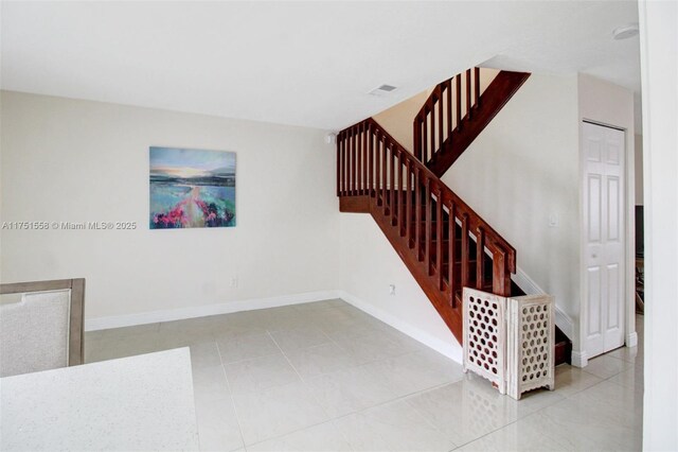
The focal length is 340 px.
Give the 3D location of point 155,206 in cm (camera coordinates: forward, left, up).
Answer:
(402, 219, 23)

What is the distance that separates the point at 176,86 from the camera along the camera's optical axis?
323 centimetres

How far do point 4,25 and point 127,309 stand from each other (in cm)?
288

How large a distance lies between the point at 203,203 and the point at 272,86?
1.82 metres

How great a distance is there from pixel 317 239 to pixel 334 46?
120 inches

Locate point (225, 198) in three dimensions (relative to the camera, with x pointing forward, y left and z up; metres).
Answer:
(4.39, 1.48, 0.35)

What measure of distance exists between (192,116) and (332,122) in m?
1.77

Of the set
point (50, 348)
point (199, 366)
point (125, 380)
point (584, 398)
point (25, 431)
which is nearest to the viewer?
point (25, 431)

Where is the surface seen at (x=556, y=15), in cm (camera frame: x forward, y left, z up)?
(201, -130, 125)

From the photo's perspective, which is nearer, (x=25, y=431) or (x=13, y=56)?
(x=25, y=431)

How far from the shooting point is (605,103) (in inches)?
121

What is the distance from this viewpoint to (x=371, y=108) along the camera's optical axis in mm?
3906

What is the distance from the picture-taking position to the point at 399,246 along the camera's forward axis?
12.0 feet

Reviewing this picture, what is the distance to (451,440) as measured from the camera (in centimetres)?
194

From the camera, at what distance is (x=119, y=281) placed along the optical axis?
12.8 feet

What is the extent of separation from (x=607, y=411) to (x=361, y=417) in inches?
63.6

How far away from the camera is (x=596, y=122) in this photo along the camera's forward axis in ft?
9.82

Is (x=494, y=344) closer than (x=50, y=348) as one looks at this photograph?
No

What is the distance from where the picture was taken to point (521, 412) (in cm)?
221

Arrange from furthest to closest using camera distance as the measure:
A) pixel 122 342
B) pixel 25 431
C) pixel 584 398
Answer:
pixel 122 342 → pixel 584 398 → pixel 25 431

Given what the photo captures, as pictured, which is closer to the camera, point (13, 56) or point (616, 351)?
point (13, 56)

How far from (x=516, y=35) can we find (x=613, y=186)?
1.87 meters

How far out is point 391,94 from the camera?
11.2ft
